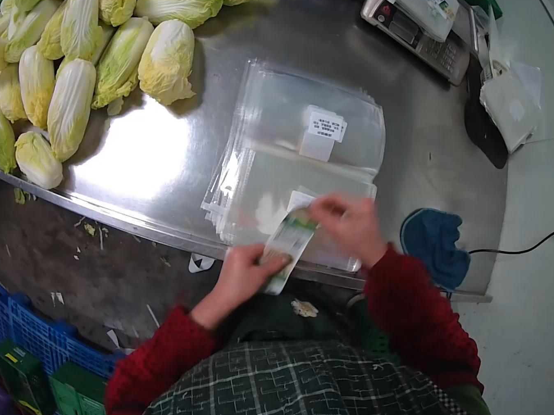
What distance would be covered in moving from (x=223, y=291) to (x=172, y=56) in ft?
1.238

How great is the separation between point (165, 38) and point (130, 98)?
0.158 m

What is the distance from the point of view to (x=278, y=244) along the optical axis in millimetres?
368

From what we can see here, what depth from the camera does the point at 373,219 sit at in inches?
12.24

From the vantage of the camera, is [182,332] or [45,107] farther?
[45,107]

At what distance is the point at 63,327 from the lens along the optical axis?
963 millimetres

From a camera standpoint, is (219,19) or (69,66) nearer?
(69,66)

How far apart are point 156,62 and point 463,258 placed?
805 millimetres

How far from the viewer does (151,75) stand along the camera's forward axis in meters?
0.324

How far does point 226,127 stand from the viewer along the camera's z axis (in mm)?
447

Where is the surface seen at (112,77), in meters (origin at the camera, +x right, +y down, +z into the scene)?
(-0.297, -0.240, 0.344)

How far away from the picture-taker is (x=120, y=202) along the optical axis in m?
0.413

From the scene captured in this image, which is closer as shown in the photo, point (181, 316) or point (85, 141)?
point (181, 316)

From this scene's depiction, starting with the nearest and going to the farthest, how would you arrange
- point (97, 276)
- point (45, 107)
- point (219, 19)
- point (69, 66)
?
point (69, 66), point (45, 107), point (219, 19), point (97, 276)

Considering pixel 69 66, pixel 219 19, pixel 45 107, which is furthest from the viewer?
pixel 219 19

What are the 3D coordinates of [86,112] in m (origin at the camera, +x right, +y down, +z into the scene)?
(-0.354, -0.178, 0.346)

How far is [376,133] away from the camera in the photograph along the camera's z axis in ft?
1.490

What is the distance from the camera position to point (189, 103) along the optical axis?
0.434m

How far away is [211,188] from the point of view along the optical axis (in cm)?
44.1

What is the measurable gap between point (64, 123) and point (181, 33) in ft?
0.882

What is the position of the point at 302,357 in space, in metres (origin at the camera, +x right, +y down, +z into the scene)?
(0.031, 0.162, 0.237)

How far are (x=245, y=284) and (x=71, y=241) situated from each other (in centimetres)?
129.0

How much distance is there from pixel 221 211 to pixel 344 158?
0.824ft
